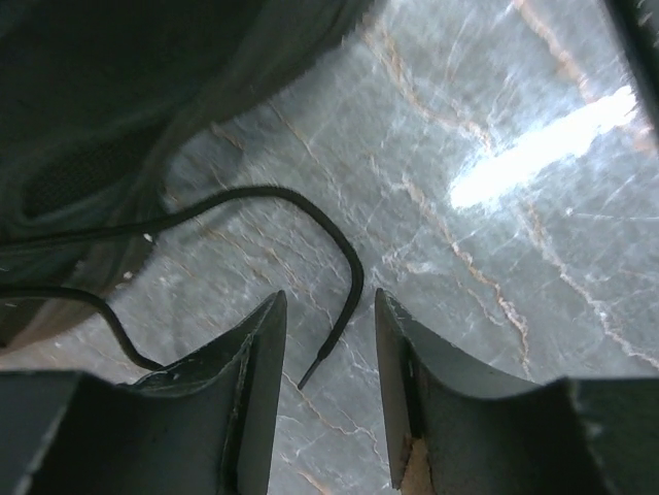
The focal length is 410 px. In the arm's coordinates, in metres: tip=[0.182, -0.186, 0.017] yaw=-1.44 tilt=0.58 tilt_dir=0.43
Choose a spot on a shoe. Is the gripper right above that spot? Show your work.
Shoe: pixel (110, 85)
Spot straight below the gripper: (336, 287)
Gap right in the picture: about -0.026 m
Gap up in the picture: about 0.070 m
Picture right, in the arm's axes = (cos(yaw), sin(yaw)) = (cos(-1.44), sin(-1.44)) = (0.130, -0.991)
Picture up, in the arm's axes = (-sin(yaw), cos(yaw)) = (0.991, 0.130)
Move = gap right * picture right + gap up * picture up = -0.026 * (0.130, -0.991) + 0.070 * (0.991, 0.130) = (0.066, 0.035) m
Goal = tip + move = (0.182, -0.186) + (0.066, 0.035) = (0.248, -0.151) m
Distance to move = sqrt(0.066^2 + 0.035^2) = 0.075 m
Lined up (within 0.02 m)? 0.075 >= 0.02, so no
